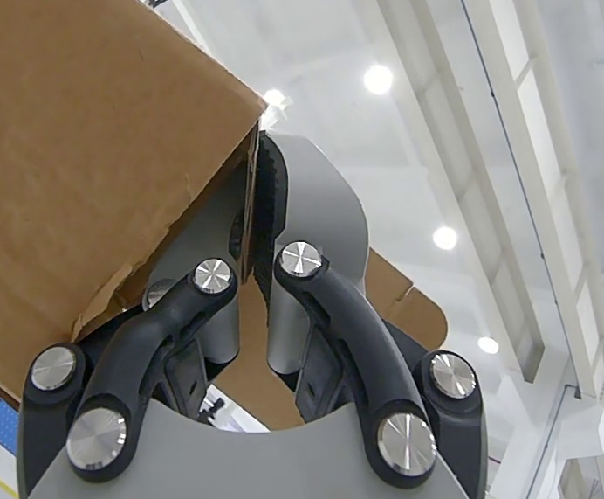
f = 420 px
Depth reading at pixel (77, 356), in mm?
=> 75 mm
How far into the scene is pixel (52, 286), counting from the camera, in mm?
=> 85 mm
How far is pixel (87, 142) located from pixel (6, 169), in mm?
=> 18 mm
